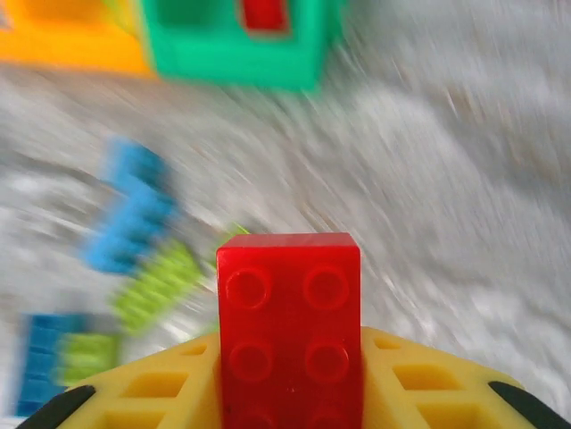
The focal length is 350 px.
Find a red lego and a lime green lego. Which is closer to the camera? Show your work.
Red lego: pixel (290, 294), depth ≈ 7.6 cm
Lime green lego: pixel (167, 277), depth ≈ 23.0 cm
Comparison: 7.6 < 23.0
Closer: red lego
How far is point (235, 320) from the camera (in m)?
0.077
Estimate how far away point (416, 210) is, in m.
0.208
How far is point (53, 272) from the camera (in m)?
0.268
